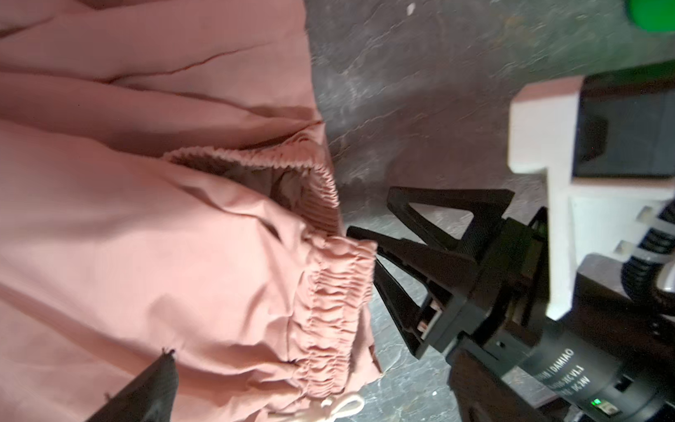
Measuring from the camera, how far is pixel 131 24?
0.14m

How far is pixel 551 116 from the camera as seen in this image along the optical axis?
0.11 meters

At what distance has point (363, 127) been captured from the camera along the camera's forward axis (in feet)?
0.74

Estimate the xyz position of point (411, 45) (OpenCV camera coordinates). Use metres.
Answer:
(0.057, -0.122, 0.225)

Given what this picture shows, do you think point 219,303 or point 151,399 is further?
point 219,303

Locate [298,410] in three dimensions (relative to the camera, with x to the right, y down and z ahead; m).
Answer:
(-0.026, 0.123, 0.182)

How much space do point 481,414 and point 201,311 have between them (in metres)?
0.14

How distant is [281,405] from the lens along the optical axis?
0.582ft

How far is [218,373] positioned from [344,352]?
0.08 meters

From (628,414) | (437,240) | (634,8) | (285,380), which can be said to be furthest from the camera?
(634,8)

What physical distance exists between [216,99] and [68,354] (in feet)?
0.53

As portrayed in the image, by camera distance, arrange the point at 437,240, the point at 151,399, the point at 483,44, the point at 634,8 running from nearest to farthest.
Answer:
the point at 151,399, the point at 437,240, the point at 483,44, the point at 634,8

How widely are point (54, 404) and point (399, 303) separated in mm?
217

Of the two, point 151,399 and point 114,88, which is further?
point 114,88

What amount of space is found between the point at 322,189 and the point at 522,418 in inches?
4.81

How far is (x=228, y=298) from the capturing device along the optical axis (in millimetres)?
160

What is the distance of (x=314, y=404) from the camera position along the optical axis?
0.599 feet

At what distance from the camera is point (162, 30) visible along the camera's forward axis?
143mm

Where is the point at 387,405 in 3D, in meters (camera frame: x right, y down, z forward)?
(0.050, 0.190, 0.297)

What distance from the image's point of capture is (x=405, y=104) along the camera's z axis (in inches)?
9.18

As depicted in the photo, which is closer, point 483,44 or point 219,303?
point 219,303

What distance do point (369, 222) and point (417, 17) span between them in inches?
6.13

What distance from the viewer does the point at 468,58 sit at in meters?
0.24
